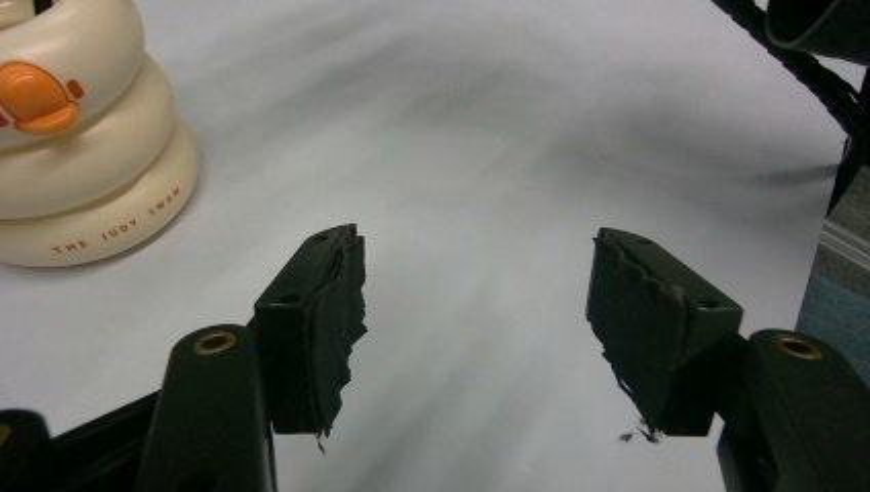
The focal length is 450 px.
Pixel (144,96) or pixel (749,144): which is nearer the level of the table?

pixel (749,144)

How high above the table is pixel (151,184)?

about 3.0 cm

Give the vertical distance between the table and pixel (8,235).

about 2.8 cm

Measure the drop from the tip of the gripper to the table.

about 8.9 cm

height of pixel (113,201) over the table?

about 3.2 cm

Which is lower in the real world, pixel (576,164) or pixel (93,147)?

pixel (576,164)

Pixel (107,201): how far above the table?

about 3.4 cm

